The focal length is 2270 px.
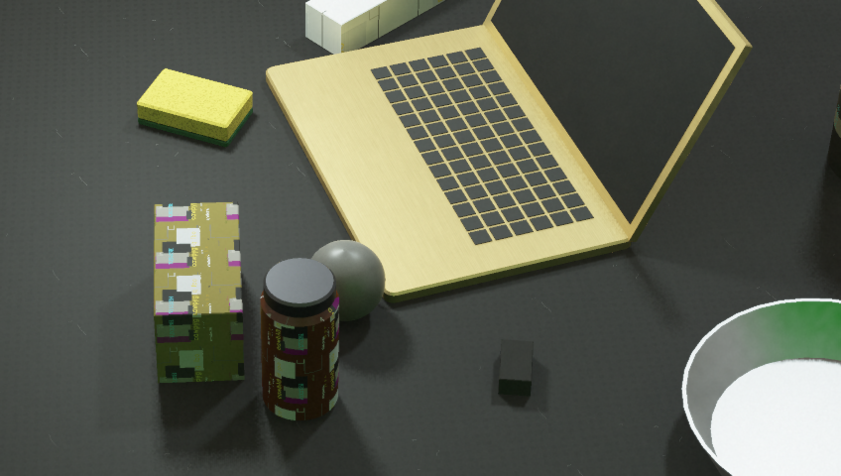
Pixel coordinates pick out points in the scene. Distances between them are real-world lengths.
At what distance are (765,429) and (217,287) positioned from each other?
44.7 cm

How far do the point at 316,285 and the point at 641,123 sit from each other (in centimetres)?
38.0

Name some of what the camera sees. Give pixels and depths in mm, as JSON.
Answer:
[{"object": "ball", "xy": [354, 277], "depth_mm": 1838}, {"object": "box", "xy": [197, 293], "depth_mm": 1792}]

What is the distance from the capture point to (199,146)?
205.0cm

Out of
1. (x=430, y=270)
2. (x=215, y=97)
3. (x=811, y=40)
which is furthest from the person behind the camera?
(x=811, y=40)

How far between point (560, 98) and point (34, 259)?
0.50 meters

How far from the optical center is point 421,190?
199.4 cm

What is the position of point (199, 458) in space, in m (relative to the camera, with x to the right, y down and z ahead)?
(-0.171, 0.171, 1.759)

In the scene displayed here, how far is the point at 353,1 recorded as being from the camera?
215.8 cm

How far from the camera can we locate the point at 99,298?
189.3 cm

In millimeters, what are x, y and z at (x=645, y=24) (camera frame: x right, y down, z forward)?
(195, -185, 1971)

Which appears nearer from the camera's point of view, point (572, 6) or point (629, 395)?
point (629, 395)

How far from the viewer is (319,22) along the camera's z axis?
2.15 m

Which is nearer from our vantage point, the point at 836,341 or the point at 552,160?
the point at 836,341

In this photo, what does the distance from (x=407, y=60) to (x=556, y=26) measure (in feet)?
0.49

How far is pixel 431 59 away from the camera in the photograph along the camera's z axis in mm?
2139

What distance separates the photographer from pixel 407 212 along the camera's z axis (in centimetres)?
197.1

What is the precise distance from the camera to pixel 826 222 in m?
2.00
